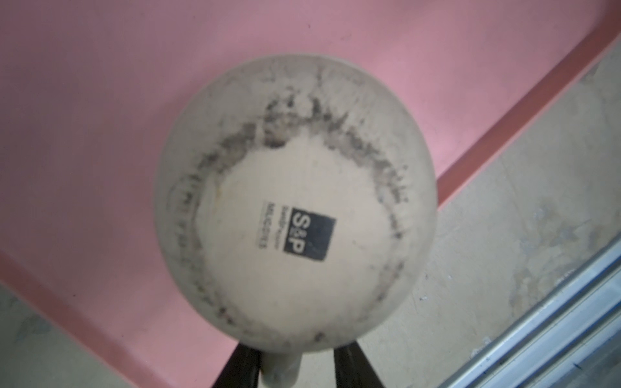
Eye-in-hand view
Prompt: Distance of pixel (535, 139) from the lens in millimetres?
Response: 140

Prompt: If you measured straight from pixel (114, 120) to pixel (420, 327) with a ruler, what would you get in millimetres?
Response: 245

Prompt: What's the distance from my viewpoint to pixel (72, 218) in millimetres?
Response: 141

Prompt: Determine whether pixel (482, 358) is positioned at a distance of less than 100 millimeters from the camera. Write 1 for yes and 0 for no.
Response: 0

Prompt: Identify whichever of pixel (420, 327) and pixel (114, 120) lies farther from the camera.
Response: pixel (420, 327)

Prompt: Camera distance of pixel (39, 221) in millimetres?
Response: 141

